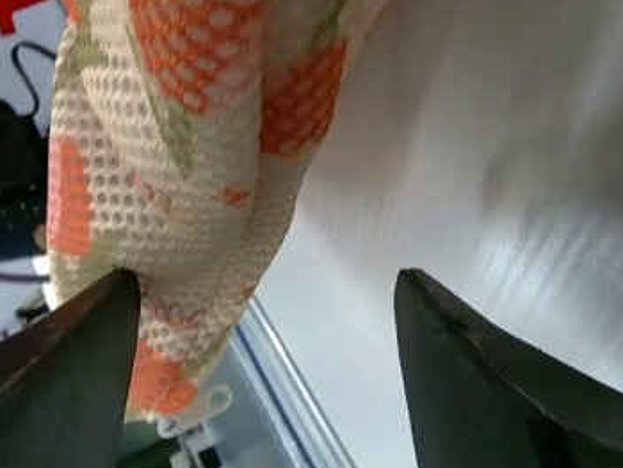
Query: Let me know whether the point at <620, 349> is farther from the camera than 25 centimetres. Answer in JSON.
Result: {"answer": false}
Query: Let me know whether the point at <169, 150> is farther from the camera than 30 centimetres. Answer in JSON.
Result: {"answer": false}
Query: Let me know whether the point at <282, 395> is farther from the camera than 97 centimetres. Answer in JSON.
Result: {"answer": false}
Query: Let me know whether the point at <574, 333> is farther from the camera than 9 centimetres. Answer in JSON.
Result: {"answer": true}
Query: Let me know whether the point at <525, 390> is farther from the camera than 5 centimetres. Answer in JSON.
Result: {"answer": true}
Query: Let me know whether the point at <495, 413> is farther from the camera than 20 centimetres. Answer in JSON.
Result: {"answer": false}
